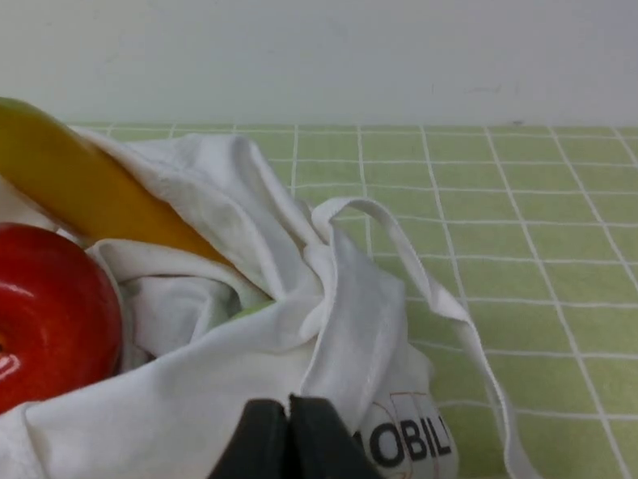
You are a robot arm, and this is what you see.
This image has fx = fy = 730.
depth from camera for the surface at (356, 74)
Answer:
53.2 centimetres, roughly.
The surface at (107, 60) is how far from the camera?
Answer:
Estimated at 52.4 centimetres.
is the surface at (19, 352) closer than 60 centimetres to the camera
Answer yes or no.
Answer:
Yes
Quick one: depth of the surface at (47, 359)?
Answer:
About 23.8 centimetres.
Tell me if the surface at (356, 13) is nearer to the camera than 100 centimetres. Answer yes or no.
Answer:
Yes
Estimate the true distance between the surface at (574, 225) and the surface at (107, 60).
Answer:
Best guess: 33.5 centimetres.
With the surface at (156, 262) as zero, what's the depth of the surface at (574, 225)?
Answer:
My estimate is 14.9 centimetres.
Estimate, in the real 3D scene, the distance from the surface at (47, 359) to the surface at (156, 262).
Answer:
I get 7.5 centimetres.
